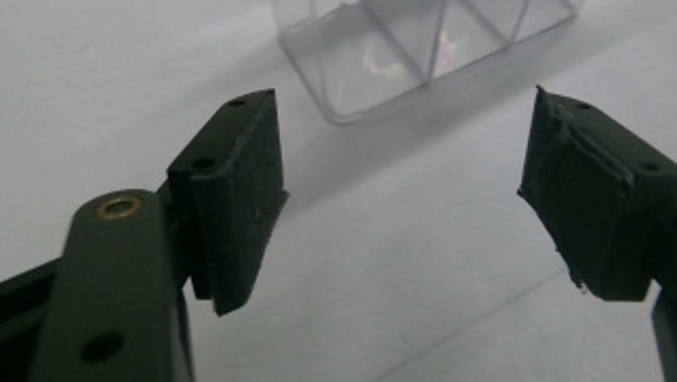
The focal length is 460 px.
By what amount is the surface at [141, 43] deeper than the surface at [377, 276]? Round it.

5 cm

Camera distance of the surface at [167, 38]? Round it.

20 cm

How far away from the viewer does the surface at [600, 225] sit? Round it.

8 cm

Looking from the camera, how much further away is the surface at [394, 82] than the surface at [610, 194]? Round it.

10 cm

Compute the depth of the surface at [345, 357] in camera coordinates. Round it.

13 cm

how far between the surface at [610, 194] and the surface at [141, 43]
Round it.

19 cm

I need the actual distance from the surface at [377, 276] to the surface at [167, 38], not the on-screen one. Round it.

13 cm

